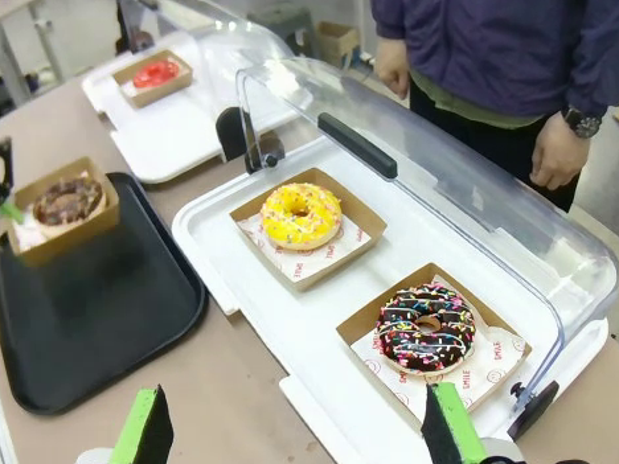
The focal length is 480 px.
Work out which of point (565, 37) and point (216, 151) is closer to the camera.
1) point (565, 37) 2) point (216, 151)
1
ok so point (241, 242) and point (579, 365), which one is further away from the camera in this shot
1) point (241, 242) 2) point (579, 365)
1
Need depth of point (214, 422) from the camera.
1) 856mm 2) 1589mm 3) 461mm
3
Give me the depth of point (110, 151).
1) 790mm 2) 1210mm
1
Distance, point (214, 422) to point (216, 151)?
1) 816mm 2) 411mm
2
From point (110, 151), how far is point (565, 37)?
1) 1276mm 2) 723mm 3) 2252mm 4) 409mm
2
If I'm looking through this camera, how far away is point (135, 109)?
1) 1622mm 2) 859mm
2
